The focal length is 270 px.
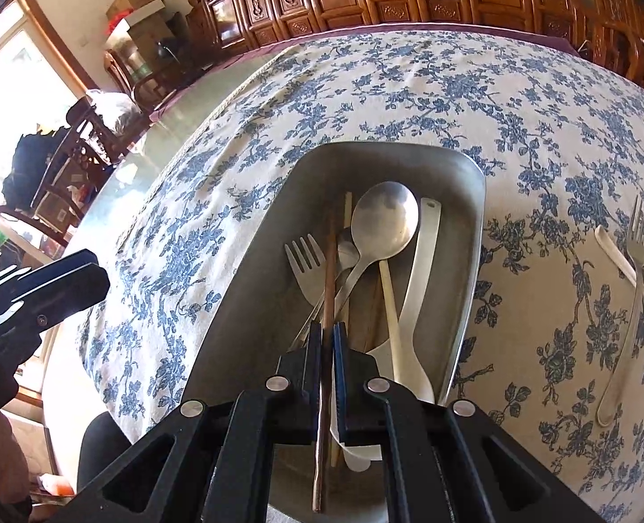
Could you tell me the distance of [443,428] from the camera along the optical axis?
0.209ft

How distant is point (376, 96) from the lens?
0.286m

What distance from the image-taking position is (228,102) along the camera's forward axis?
445 millimetres

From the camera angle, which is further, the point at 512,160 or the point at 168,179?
the point at 168,179

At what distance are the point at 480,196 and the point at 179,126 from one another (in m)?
0.614

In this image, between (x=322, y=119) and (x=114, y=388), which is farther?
(x=322, y=119)

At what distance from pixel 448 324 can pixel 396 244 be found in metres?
0.058

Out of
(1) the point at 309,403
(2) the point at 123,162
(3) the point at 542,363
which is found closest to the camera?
(1) the point at 309,403

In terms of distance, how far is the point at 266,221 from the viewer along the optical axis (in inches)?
6.42

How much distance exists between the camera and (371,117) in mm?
270

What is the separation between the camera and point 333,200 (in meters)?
0.212

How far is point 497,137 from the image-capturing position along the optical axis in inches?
8.01

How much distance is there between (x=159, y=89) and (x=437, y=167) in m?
1.782

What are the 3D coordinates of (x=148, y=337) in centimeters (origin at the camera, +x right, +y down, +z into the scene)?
(-17.2, 7.4, 22.4)

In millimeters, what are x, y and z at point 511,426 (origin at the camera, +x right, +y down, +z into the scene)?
(106, 93, 106)

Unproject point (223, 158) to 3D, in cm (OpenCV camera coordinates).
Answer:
(-12.9, -13.3, 32.2)

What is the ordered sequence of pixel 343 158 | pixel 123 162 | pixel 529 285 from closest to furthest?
pixel 529 285 < pixel 343 158 < pixel 123 162

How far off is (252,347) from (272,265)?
5.5cm

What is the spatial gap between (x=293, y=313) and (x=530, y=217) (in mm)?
190

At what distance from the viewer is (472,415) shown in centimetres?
6.1

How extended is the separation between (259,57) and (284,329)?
0.739 m

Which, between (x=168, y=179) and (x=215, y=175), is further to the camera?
(x=168, y=179)

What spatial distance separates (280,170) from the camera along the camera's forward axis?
0.887ft
